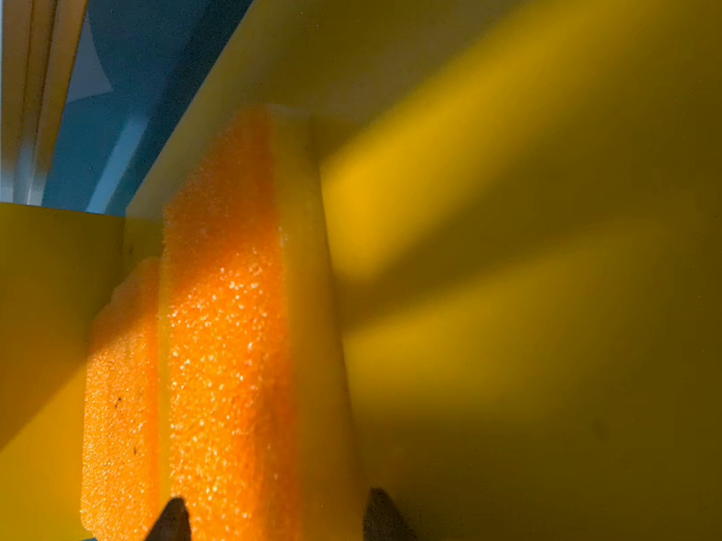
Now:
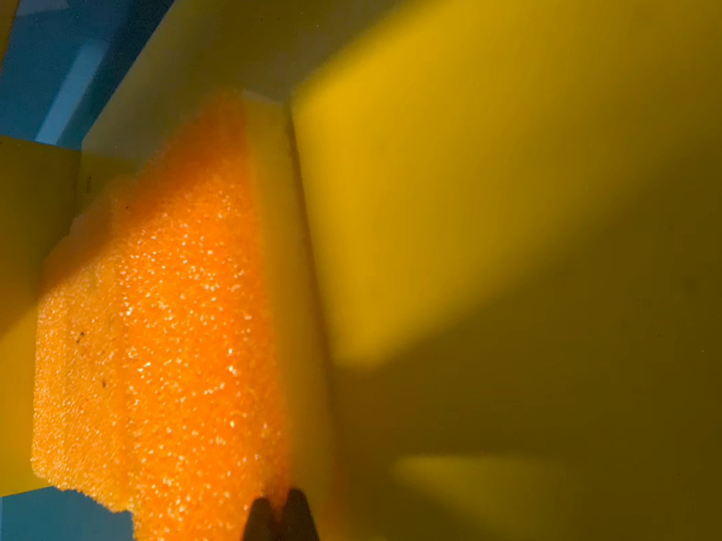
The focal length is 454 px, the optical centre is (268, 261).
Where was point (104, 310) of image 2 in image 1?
[135, 381]
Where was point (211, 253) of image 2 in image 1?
[214, 349]
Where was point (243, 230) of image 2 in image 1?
[238, 332]
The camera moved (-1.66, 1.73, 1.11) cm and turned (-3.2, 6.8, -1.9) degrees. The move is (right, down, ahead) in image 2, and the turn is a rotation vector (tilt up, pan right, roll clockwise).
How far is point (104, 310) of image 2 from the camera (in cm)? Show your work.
In image 1: (135, 381)
Lens distortion: small, but non-square pixels can throw off triangulation
Estimated depth ≈ 18.2 cm
